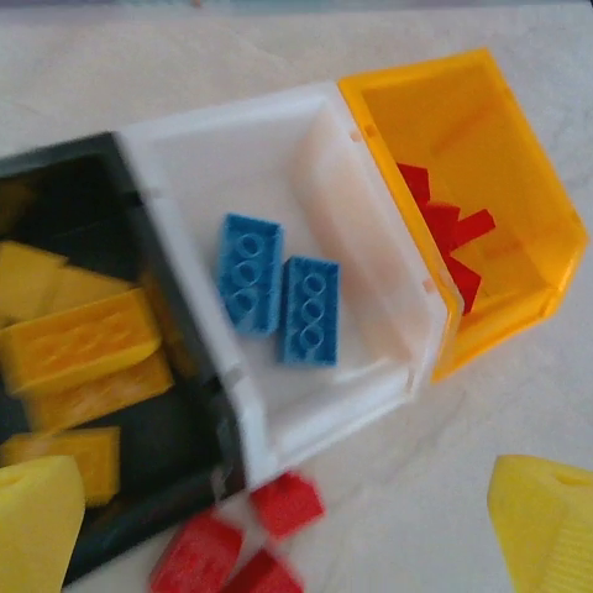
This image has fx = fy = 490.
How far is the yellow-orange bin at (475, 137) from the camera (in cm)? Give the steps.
True size ≈ 18.0 cm
Opposite edges: (430, 61), (519, 331)
Size in pixels = √((519 - 430)² + (331 - 61)²) = 284 px
Distance from the camera = focal length × true size / size in pixels = 490 × 18.0 / 284 = 31.1 cm
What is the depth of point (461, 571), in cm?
30.2
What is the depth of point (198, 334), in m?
0.21
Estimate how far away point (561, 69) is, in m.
0.45
